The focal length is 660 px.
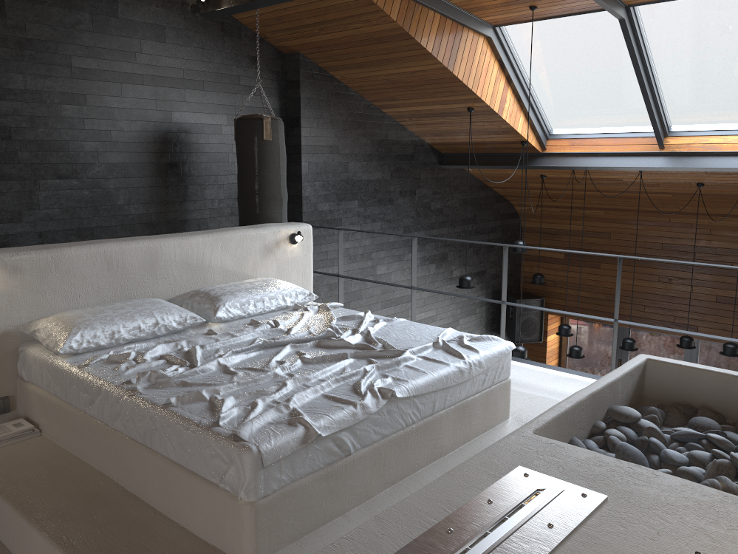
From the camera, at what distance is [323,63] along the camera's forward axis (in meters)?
6.56

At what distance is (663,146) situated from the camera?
6.64 metres

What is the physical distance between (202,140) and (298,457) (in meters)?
4.22

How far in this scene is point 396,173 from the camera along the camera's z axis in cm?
777

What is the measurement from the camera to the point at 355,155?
7.21 metres

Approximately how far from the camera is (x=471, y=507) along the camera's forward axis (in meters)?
1.92

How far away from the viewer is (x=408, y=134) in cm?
785

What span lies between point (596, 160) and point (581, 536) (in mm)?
5978

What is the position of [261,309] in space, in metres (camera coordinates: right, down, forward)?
(-0.67, 0.20, 4.09)

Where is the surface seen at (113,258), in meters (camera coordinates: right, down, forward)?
(-1.50, -0.11, 3.83)

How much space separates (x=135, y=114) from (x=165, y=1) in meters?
1.00

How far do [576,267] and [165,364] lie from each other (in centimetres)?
778

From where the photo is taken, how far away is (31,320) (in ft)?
11.6

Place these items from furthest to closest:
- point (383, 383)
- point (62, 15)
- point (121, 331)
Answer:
1. point (62, 15)
2. point (121, 331)
3. point (383, 383)

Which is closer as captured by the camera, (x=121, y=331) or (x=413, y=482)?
(x=413, y=482)

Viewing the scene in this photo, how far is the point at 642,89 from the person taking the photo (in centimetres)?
611

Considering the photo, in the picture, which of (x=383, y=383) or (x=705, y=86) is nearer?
(x=383, y=383)

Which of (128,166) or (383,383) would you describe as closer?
(383,383)

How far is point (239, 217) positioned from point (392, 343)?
2.67m

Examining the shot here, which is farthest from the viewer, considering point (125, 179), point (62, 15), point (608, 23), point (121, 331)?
point (608, 23)

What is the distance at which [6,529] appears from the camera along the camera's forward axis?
8.86 feet

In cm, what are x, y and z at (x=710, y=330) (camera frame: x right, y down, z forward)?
(448, 70, 863)

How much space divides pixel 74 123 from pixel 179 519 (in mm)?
3621
